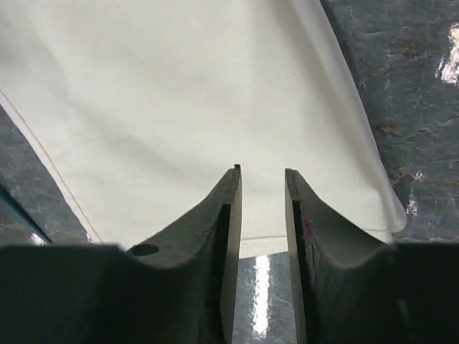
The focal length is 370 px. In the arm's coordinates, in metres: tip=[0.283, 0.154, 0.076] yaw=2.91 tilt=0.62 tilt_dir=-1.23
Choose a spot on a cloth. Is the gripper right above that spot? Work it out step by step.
Cloth: at (151, 39)
Where the gripper would land: (307, 124)
Gap right in the picture ≈ -0.096 m
Gap up in the picture ≈ 0.044 m
Picture right, in the arm's axes = (cos(yaw), sin(yaw)) = (cos(2.91), sin(2.91)) = (-0.973, 0.230)
Picture up, in the arm's axes = (-sin(yaw), cos(yaw)) = (-0.230, -0.973)
Move = gap right · picture right + gap up · picture up = -0.096 · (-0.973, 0.230) + 0.044 · (-0.230, -0.973) = (0.083, -0.065) m
New position = tip + move = (0.283, 0.154) + (0.083, -0.065) = (0.366, 0.089) m
Distance to move = √(0.083² + (-0.065)²) = 0.105 m
Lined up (within 0.02 m)? 0.105 ≥ 0.02, so no
